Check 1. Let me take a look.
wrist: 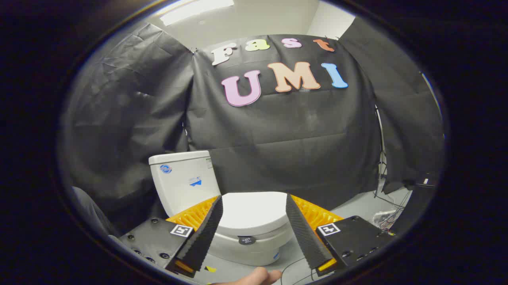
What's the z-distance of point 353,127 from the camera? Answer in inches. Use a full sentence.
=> The depth of point 353,127 is 28.2 inches.
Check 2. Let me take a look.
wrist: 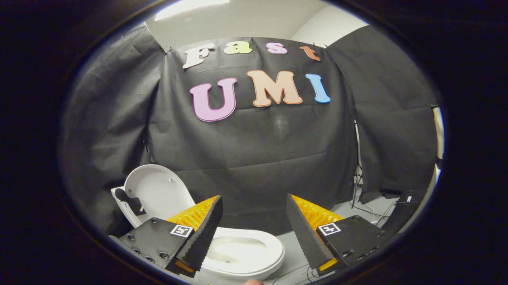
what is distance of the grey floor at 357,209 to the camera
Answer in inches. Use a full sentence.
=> The camera depth at the grey floor at 357,209 is 28.9 inches.
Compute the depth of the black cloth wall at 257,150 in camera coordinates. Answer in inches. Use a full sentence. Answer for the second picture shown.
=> The picture puts the black cloth wall at 257,150 at a depth of 28.7 inches.
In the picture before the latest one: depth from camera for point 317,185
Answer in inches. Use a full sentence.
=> The camera is separated from point 317,185 by 30.5 inches.
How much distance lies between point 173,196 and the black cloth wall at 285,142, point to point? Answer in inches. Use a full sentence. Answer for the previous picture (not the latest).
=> The vector from point 173,196 to the black cloth wall at 285,142 has a length of 28.0 inches.
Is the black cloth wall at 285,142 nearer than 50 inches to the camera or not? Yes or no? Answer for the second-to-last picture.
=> yes
